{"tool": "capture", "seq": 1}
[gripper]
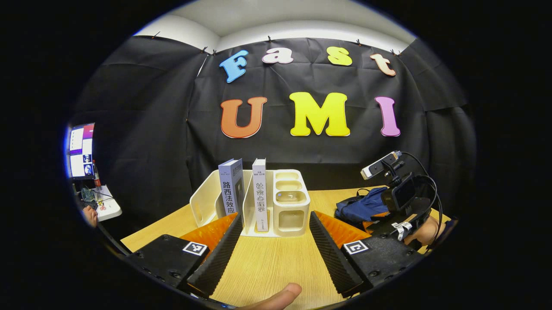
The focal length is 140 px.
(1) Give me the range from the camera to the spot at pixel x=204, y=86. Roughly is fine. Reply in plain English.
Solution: The camera is 81 cm from the spot at pixel x=204, y=86.
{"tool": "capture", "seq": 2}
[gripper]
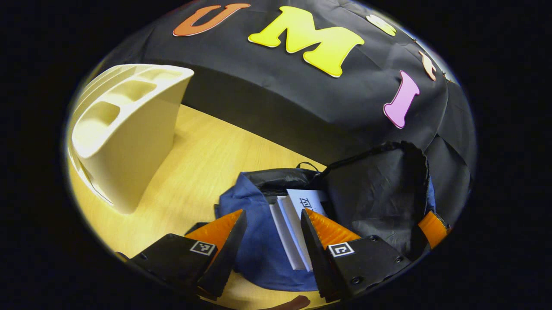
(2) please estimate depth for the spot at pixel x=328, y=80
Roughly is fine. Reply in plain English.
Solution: I'd estimate 35 cm.
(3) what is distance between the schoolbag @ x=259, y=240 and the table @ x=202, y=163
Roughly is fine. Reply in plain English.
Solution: Close to 20 cm.
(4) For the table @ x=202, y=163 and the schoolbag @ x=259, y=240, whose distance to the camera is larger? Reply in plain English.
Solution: Farther: the table
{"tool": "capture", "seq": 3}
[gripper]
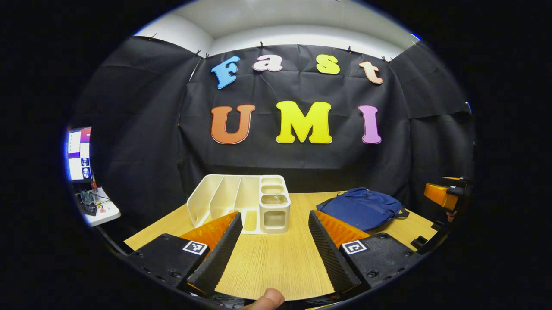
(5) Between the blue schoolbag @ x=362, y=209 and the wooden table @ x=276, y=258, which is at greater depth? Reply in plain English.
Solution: The blue schoolbag sits farther back.
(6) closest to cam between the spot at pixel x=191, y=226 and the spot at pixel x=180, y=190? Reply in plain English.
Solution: It's the spot at pixel x=191, y=226.
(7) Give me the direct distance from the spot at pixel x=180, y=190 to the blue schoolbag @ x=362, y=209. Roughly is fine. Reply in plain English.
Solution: It's about 114 cm.
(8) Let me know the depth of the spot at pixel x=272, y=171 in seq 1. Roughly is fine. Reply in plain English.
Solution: About 53 cm.
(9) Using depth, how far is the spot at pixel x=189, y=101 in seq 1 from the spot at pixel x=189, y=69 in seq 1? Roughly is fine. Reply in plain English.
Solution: Just about 36 cm.
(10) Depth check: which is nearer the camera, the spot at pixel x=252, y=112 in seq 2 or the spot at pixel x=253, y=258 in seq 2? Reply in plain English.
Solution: That would be the spot at pixel x=253, y=258 in seq 2.
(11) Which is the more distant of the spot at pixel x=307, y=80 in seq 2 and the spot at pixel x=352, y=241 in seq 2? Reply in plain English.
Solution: The spot at pixel x=307, y=80 in seq 2, it's more distant.
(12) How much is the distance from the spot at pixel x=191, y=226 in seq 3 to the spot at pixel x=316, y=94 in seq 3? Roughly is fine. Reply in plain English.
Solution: Around 103 cm.
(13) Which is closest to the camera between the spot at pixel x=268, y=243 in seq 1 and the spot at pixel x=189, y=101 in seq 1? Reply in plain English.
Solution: I'd say the spot at pixel x=268, y=243 in seq 1.
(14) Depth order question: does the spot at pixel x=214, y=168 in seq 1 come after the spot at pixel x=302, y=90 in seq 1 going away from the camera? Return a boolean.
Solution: True
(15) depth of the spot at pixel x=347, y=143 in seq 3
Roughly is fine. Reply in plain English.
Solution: I'd say 76 cm.
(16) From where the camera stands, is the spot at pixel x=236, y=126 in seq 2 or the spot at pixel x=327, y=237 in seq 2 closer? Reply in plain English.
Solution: The spot at pixel x=327, y=237 in seq 2.
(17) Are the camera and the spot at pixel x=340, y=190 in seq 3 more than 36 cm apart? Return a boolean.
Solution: True
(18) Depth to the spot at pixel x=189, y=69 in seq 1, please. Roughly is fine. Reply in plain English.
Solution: I'd say 72 cm.
